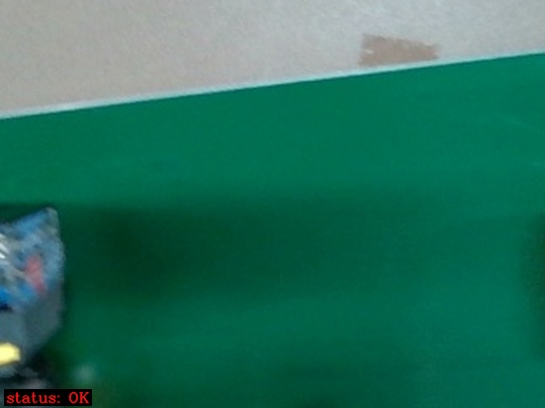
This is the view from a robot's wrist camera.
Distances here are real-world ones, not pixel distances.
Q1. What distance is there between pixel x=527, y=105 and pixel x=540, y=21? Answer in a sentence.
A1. distance from pixel x=527, y=105 to pixel x=540, y=21 is roughly 8.1 centimeters

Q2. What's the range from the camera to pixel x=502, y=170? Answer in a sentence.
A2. The distance from the camera to pixel x=502, y=170 is 18.8 centimeters.

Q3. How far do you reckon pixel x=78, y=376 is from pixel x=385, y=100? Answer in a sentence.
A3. The distance from pixel x=78, y=376 to pixel x=385, y=100 is 12.7 centimeters.

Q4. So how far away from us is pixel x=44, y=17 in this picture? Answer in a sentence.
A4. Along the camera's viewing axis, pixel x=44, y=17 is 25.8 centimeters out.

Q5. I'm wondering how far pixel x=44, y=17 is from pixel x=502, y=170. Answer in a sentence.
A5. In the real scene, pixel x=502, y=170 and pixel x=44, y=17 are separated by 18.2 centimeters, point to point.

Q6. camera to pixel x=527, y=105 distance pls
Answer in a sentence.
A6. Pixel x=527, y=105 lies at roughly 18.5 centimeters from the camera.

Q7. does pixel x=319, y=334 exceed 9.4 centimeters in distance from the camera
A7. yes

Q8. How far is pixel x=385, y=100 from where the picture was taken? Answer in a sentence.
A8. Judging by eye, pixel x=385, y=100 is 18.7 centimeters from the camera.

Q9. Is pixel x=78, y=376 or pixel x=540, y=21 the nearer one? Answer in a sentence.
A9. Of the two, pixel x=78, y=376 and pixel x=540, y=21, the one nearest the camera is pixel x=78, y=376.

